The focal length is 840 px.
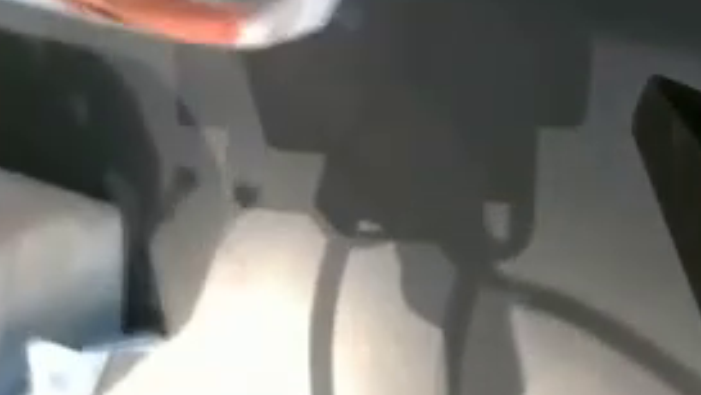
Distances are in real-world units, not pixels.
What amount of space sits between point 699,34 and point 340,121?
0.275 ft

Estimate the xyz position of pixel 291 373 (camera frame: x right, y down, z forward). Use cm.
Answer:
(-1.6, 4.5, 22.3)

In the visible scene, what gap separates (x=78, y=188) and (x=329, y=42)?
0.079 metres

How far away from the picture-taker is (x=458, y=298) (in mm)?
211

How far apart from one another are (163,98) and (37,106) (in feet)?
0.121

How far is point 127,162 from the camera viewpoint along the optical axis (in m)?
0.221

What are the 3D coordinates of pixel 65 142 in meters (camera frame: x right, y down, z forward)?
(-0.078, -0.015, 0.223)

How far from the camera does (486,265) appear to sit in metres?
0.209

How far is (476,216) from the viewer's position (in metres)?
0.208

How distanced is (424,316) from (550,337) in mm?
29

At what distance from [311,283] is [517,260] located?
50mm

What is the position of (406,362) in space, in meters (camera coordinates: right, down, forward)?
(0.013, 0.041, 0.217)

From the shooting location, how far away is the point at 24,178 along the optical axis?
216 mm

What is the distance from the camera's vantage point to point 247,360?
0.738 feet

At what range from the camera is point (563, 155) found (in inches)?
8.05

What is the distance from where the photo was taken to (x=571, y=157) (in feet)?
0.671

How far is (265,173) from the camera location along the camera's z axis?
0.701ft

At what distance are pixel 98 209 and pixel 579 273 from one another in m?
0.119
